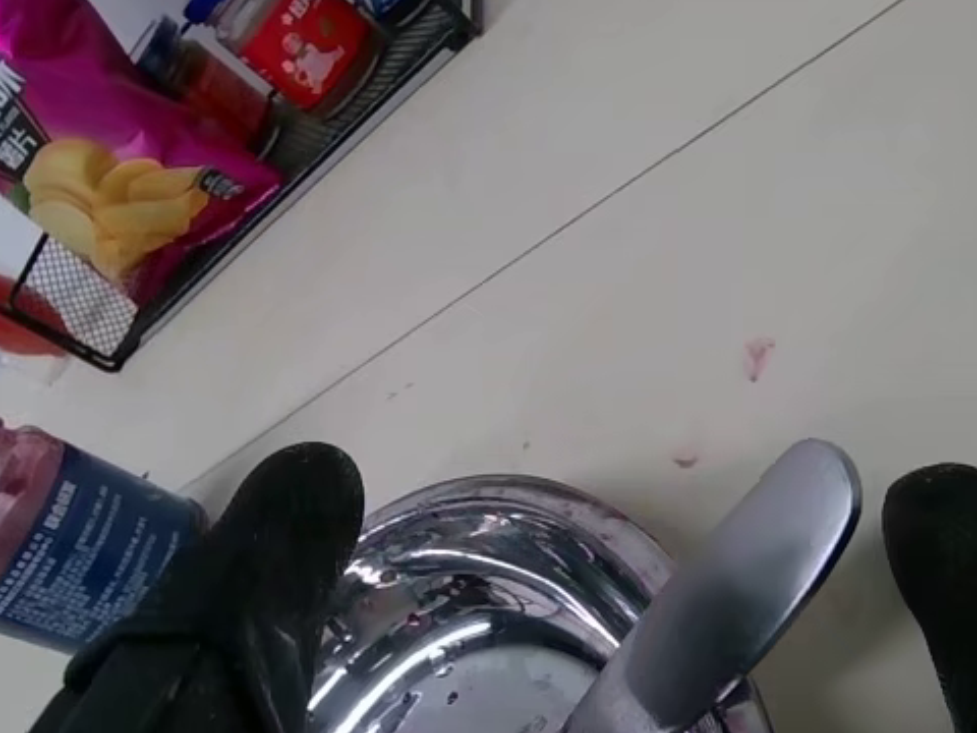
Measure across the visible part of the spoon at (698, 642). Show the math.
Real size ≈ 1.2 cm
Endpoints: (651, 604), (739, 676)
Apparent size = √((739 − 651)² + (676 − 604)²) = 114 px
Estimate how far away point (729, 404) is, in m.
0.142
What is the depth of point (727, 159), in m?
0.179
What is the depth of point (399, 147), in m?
0.330
